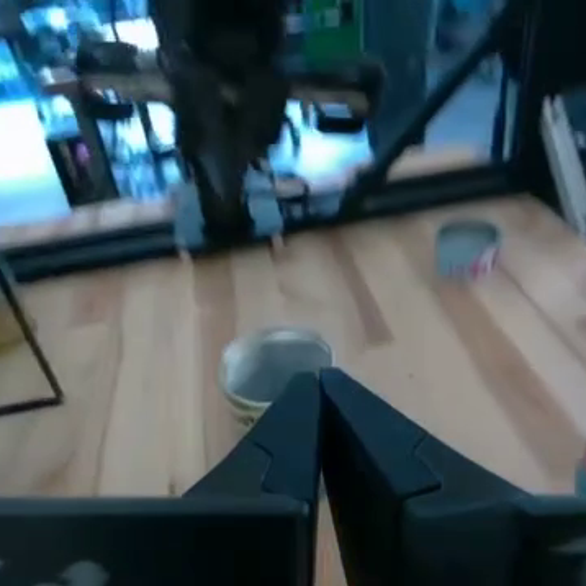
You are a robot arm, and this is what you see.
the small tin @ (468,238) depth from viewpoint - 52 centimetres
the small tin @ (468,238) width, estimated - 6 centimetres
